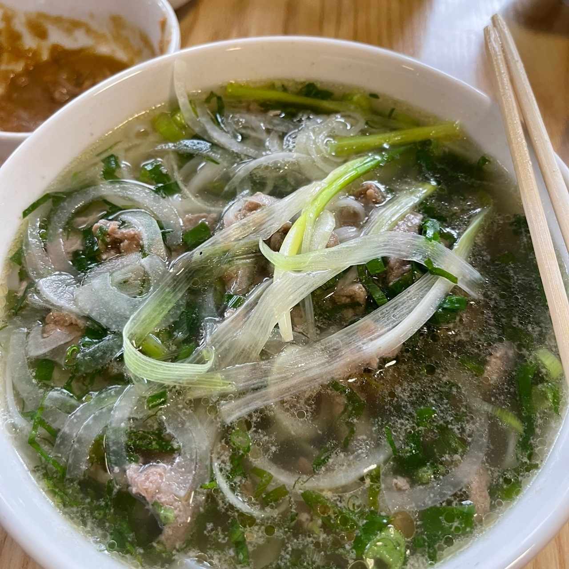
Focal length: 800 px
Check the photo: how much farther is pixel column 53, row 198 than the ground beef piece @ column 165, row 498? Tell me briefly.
My estimate is 2.0 in.
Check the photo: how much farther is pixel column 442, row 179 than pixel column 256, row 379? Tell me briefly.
My estimate is 2.3 in.
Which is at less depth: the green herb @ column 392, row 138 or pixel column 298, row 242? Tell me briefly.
It's pixel column 298, row 242.
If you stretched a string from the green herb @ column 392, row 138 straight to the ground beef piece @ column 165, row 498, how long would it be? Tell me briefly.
I get 6.5 in.
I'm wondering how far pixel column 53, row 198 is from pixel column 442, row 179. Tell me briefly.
It comes to 5.8 in.
